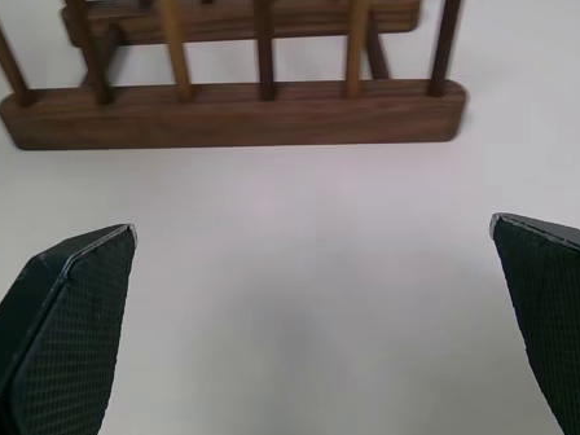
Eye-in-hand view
How far away does pixel x=302, y=31 sit from the point where this was shot (millimetres)?
about 301 millimetres
Could you estimate how far the rack located at x=249, y=108 is from the camera (millimetres)?
about 224 millimetres
Checking: how far is pixel x=255, y=143 from my camera right now (millimetres)?
about 232 millimetres
Which has more distance from the camera: pixel x=210, y=29 or pixel x=446, y=111?
pixel x=210, y=29
Find the depth of pixel x=409, y=82. [millimetres]
about 229 millimetres
How far back from the lens is pixel x=105, y=144 (millimetres)?
about 236 millimetres
Tell me the distance between the camera and pixel x=1, y=124. [millimetres]
about 252 millimetres
Estimate, in the real 3D scene, the distance from the rack located at x=249, y=108 to pixel x=302, y=31. [millimetres]
about 103 millimetres
